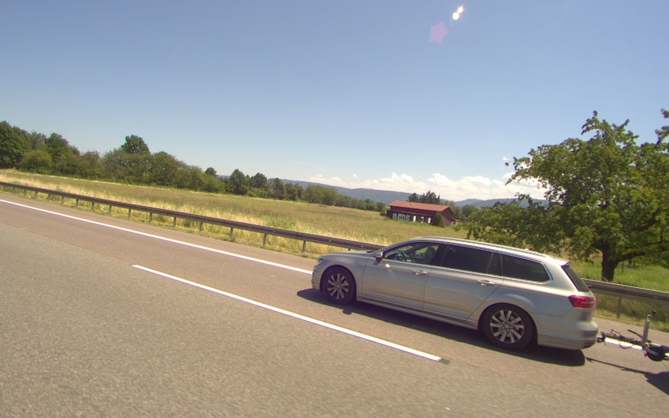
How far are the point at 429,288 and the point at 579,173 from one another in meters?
17.6

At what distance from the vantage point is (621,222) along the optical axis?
17.4 meters

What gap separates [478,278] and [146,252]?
831cm

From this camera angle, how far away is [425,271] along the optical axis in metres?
6.15

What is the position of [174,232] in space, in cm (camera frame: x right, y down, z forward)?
(-709, 101, 1692)

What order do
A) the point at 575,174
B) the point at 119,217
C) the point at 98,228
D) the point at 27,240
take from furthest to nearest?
the point at 119,217
the point at 575,174
the point at 98,228
the point at 27,240

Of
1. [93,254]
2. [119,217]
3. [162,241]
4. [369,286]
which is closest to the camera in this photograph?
[369,286]

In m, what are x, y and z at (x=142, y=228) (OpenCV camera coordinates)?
(-8.54, 0.83, 16.94)

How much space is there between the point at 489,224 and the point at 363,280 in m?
15.5

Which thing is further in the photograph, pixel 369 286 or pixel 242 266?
pixel 242 266

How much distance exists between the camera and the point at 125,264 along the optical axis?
796 centimetres

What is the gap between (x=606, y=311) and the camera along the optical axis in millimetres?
4973

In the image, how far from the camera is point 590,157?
65.7 ft

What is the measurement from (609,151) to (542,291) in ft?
50.4

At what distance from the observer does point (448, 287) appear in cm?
589

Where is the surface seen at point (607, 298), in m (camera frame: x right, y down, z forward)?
(3.55, 1.11, 5.03)

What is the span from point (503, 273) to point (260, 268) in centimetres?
624

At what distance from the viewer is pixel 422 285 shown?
19.9 feet

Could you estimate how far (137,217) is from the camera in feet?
77.3

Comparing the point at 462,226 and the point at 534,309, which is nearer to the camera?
the point at 534,309

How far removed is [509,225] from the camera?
19.2 m

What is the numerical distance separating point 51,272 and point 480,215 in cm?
2254
